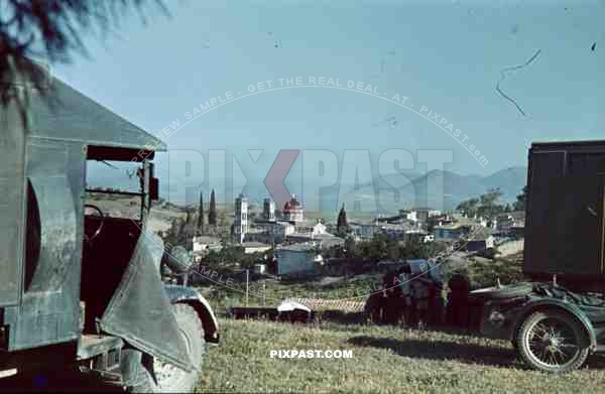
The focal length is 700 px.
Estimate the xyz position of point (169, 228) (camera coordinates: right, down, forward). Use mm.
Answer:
(-2579, 608, 13617)

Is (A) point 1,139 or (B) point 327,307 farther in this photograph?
(B) point 327,307

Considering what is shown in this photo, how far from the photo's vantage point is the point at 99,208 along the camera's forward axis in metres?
6.58

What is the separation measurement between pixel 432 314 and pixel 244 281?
4994mm

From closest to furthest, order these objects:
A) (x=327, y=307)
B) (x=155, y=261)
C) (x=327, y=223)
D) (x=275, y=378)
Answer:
(x=155, y=261) → (x=275, y=378) → (x=327, y=307) → (x=327, y=223)

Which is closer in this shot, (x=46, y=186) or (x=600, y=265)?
(x=46, y=186)

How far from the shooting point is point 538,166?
9.95m

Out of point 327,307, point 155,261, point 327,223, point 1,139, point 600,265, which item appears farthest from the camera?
point 327,223

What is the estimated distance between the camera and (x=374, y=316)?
12906mm

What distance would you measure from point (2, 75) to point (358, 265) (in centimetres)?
1516

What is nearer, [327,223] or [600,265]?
[600,265]

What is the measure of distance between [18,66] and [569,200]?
8146 mm

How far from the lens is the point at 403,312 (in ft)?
41.8

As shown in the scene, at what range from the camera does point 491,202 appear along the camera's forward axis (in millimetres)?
19234

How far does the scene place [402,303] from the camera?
12.8 metres

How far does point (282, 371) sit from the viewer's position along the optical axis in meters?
7.50

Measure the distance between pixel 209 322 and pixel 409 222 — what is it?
11648 millimetres

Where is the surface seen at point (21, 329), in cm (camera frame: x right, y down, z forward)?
(-206, 97, 514)

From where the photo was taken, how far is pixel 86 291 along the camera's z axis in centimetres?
706

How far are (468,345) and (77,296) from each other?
20.2 feet

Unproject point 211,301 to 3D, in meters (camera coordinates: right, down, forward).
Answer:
(-2.03, 2.33, 15.59)

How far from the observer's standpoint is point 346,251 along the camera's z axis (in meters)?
18.2

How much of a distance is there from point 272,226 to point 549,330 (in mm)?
8542
